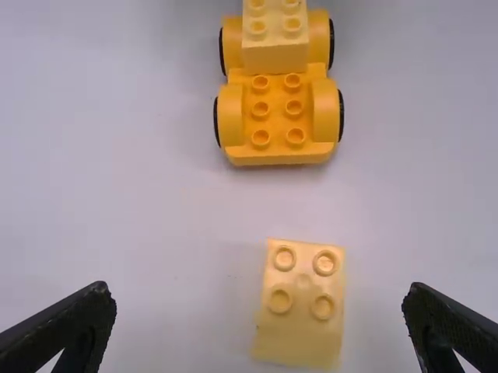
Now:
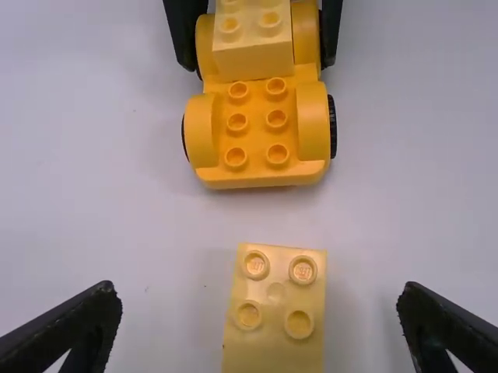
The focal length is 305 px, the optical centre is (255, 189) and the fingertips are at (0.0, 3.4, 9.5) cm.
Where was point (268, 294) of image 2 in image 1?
[296, 282]
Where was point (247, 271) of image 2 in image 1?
[277, 263]
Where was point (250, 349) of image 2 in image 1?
[282, 329]
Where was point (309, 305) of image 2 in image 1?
[331, 292]
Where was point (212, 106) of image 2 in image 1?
[242, 96]
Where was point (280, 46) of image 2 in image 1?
[299, 47]
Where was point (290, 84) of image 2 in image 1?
[304, 79]
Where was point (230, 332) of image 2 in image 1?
[264, 315]
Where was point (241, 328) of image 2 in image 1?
[274, 311]
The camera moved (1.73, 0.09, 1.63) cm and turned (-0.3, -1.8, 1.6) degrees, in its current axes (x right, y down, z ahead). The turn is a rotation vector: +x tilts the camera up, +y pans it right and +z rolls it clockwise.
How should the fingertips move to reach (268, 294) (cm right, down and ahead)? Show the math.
In image 1: (296, 282)
Lens distortion: small
Corrected for the turn = (296, 282) rotated by (0.3, 1.8, -1.6) degrees = (308, 279)
Disparity in x = 308 - 268 = 40 px
Pixels from centre = 308 - 255 = 53 px
Depth = (focal length * move right - pixels from centre * move ahead) / disparity = (305 * 1.73 - 53 * 1.63) / 40 = (527.65 - 86.39) / 40 = 441.26 / 40 = 11.0 cm
Right of the camera = (x - centre x) * depth / focal length = (268 - 255) * 11.0 / 305 = 0.5 cm
Down from the camera = (y - centre y) * depth / focal length = (294 - 189) * 11.0 / 305 = 3.8 cm
Offset = (right, down, depth) - fingertips = (0.5, 3.8, 11.0) - (0.0, 3.4, 9.5) = (0.5, 0.4, 1.5) cm
If I closed now, would that point be between the fingertips? maybe
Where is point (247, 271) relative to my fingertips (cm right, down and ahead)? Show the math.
In image 1: (277, 263)
Lens distortion: small
Corrected for the turn = (277, 263) rotated by (0.3, 1.8, -1.6) degrees = (289, 261)
Disparity in x = 289 - 247 = 42 px
Pixels from centre = 289 - 255 = 34 px
Depth = (focal length * move right - pixels from centre * move ahead) / disparity = (305 * 1.73 - 34 * 1.63) / 42 = (527.65 - 55.42) / 42 = 472.23 / 42 = 11.2 cm
Right of the camera = (x - centre x) * depth / focal length = (247 - 255) * 11.2 / 305 = -0.3 cm
Down from the camera = (y - centre y) * depth / focal length = (271 - 189) * 11.2 / 305 = 3.0 cm
Offset = (right, down, depth) - fingertips = (-0.3, 3.0, 11.2) - (0.0, 3.4, 9.5) = (-0.3, -0.4, 1.7) cm
If I closed now, would that point be between the fingertips? no
